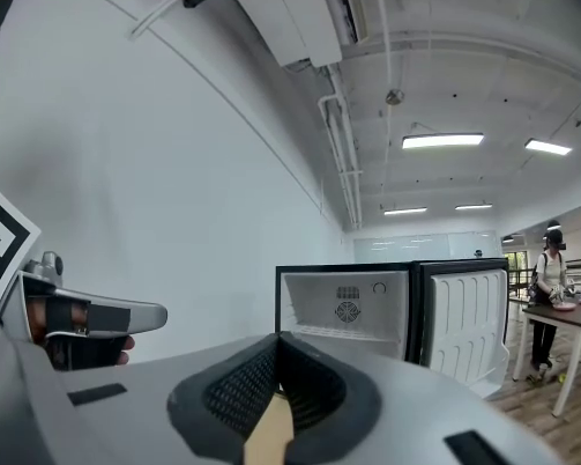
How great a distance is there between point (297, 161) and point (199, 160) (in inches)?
49.46

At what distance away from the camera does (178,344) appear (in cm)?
44.6

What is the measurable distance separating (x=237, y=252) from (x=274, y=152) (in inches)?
33.58

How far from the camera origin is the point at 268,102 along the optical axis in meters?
1.255

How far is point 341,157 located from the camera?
7.126ft

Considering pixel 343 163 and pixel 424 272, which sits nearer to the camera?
pixel 424 272

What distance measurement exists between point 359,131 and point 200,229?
9.613ft

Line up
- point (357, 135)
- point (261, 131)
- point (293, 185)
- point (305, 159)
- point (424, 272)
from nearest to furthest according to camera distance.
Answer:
point (424, 272) < point (261, 131) < point (293, 185) < point (305, 159) < point (357, 135)

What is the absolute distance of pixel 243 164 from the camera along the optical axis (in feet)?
2.950

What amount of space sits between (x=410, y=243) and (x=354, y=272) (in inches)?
187.03

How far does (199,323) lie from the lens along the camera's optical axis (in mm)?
542

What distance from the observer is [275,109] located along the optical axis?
1.366 meters

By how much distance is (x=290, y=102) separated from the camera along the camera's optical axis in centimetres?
173.8

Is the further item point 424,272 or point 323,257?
point 323,257

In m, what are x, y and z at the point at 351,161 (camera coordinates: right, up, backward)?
(0.842, 0.983, -2.271)

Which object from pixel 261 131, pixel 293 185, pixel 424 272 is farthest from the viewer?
pixel 293 185

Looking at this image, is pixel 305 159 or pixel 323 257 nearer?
pixel 305 159

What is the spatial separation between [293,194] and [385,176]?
2921 mm

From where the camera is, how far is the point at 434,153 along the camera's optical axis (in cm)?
258.3

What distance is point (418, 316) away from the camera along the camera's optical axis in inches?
12.57

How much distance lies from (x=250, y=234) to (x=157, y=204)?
50.0 cm

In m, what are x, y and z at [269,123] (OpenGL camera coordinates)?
(-0.154, 0.847, -1.234)

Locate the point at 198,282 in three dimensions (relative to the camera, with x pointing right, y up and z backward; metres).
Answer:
(-0.338, -0.181, -0.572)
